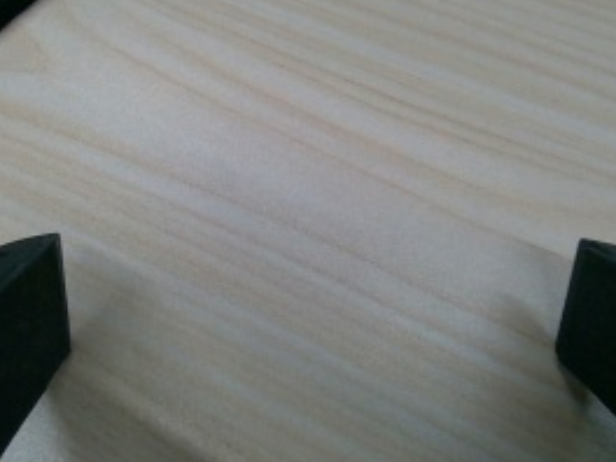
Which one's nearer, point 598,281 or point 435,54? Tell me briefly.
Point 598,281 is closer.
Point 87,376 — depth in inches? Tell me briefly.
It's 3.6 inches away.
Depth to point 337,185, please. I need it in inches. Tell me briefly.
The depth is 4.5 inches.
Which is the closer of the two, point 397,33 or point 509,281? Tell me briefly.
Point 509,281 is closest.
